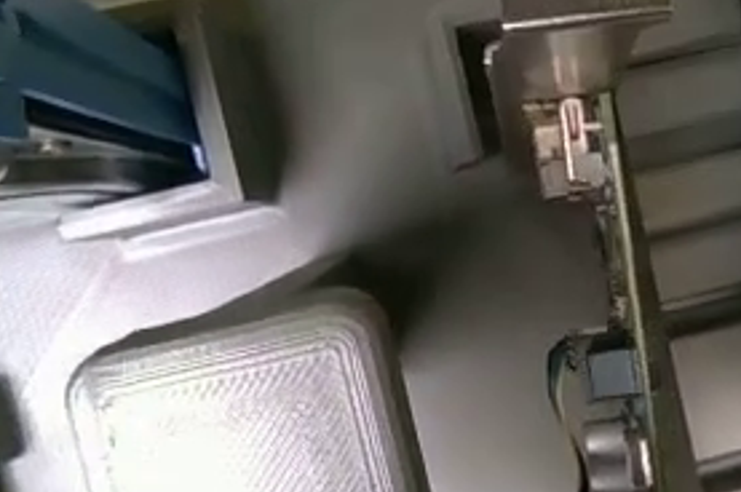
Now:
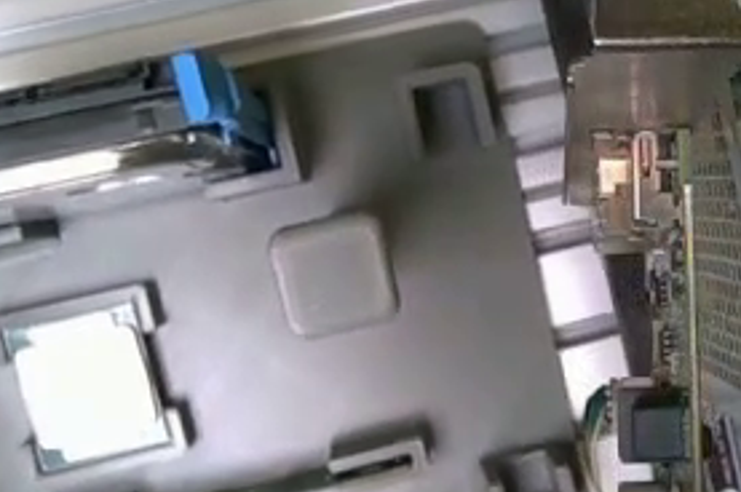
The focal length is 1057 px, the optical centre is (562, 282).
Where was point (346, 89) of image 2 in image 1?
[345, 37]
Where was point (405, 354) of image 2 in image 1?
out of view
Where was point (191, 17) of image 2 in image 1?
out of view
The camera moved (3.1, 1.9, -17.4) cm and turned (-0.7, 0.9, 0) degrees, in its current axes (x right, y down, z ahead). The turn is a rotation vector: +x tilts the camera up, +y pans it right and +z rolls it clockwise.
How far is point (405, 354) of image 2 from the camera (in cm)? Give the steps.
Same point in image 1: out of view, so can't triangulate
Depth ≈ 41.3 cm
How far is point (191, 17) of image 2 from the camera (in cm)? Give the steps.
Same point in image 1: out of view, so can't triangulate
Depth ≈ 39.6 cm
